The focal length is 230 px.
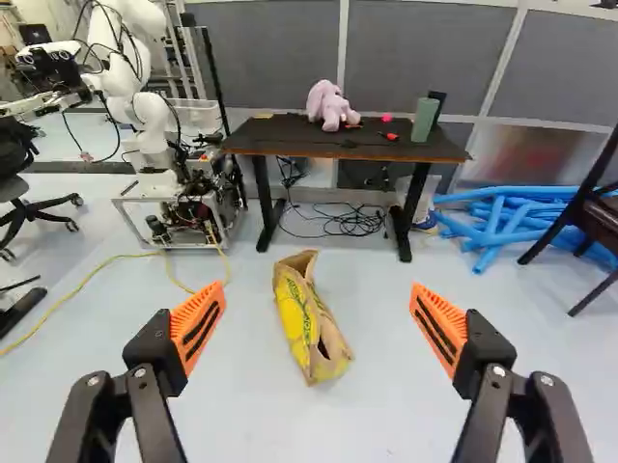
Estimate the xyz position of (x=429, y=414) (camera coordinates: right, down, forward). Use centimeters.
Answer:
(39.8, 62.3, 81.5)

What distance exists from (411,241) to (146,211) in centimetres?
193.2

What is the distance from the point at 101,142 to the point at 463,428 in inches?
169.78

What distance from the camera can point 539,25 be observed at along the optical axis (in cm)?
108.4

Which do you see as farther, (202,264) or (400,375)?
(202,264)

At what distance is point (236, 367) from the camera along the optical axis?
932 mm

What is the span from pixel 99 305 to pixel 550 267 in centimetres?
248.8

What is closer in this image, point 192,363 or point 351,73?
point 192,363

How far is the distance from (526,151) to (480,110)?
1.491 feet

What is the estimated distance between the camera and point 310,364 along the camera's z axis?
76.1 centimetres

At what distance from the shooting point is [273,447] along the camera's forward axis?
2.450 ft

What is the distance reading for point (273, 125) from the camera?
1247 mm

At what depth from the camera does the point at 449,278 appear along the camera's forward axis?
128.3 centimetres

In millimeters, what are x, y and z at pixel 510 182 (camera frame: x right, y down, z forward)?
(1361, -407, 1612)

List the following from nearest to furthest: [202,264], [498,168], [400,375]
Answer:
[400,375]
[202,264]
[498,168]

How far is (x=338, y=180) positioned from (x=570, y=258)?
1.564m

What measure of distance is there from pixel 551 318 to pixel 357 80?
162.4 centimetres

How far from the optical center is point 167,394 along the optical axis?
0.112 meters

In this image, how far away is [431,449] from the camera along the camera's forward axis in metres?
0.740

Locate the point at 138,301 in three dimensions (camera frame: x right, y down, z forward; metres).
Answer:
(-0.908, 0.311, 1.162)

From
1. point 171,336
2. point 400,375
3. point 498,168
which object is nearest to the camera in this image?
point 171,336

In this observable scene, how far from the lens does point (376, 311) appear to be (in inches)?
44.30

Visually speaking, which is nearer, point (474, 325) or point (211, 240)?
point (474, 325)
